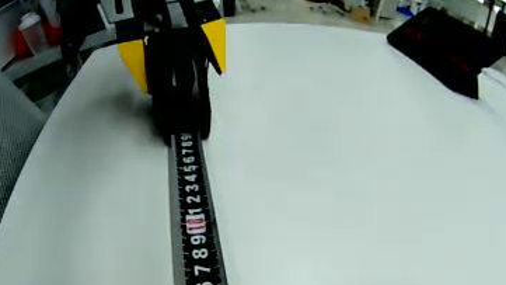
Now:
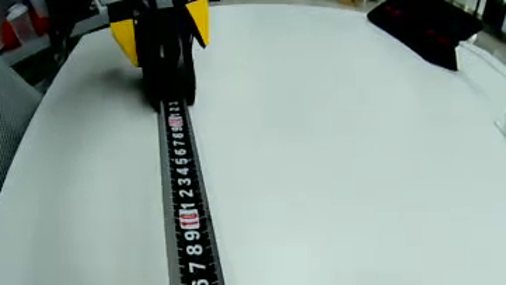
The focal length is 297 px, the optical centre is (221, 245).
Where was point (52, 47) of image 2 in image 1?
[64, 59]
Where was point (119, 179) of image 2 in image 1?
[126, 218]
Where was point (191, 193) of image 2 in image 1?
[204, 240]
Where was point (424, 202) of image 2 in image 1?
[448, 250]
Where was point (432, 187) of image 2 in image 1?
[456, 232]
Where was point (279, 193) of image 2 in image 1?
[299, 242]
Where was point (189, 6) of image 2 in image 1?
[205, 27]
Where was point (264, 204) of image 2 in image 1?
[282, 255]
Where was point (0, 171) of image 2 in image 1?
[3, 195]
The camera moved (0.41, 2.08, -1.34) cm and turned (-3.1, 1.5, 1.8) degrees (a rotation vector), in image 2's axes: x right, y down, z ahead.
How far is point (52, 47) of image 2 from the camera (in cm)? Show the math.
Same point in image 1: (64, 59)
Lens distortion: too large to triangulate
Depth: about 81.5 cm
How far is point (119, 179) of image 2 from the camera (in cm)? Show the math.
Same point in image 1: (126, 218)
Lens distortion: too large to triangulate
Depth: about 19.5 cm
